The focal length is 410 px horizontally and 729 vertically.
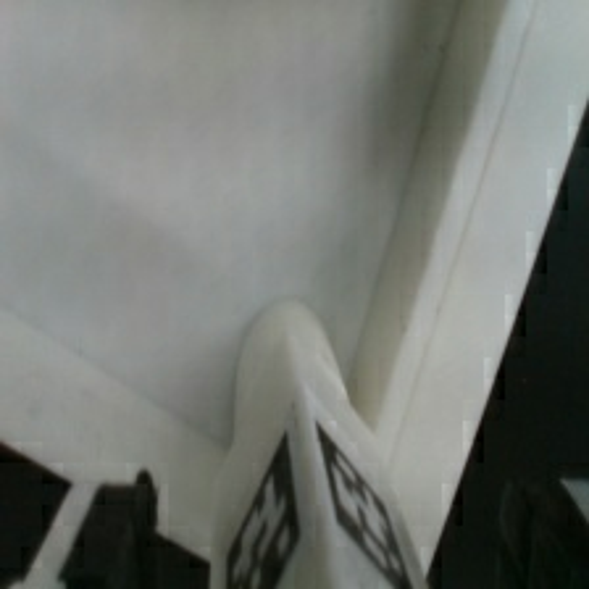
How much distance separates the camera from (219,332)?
0.433 ft

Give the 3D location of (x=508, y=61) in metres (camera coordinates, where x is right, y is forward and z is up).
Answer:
(0.052, 0.103, 0.032)

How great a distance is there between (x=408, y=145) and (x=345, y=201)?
0.86 inches

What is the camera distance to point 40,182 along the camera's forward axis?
4.68 inches

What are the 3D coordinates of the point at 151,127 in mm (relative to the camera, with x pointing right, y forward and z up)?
(-43, 120, 26)

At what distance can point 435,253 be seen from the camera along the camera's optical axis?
0.108 metres

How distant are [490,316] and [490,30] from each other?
42 millimetres

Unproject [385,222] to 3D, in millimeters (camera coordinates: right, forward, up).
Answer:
(28, 133, 12)

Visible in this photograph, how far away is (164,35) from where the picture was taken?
11.7cm

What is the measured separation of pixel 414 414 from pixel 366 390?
0.59 inches

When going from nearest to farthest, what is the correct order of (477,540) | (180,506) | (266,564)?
1. (266,564)
2. (180,506)
3. (477,540)

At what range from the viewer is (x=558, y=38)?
0.337ft

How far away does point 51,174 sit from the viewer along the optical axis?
119mm

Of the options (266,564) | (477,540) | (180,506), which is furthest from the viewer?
(477,540)

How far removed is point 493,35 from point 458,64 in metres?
0.014

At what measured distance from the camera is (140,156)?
0.121 m

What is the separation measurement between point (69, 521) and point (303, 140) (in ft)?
0.273

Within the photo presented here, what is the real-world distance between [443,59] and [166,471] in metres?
0.106

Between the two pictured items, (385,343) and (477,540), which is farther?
(477,540)

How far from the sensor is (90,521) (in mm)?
71

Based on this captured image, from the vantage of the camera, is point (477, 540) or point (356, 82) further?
point (477, 540)

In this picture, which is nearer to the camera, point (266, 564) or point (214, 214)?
point (266, 564)

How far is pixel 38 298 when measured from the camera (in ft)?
0.406
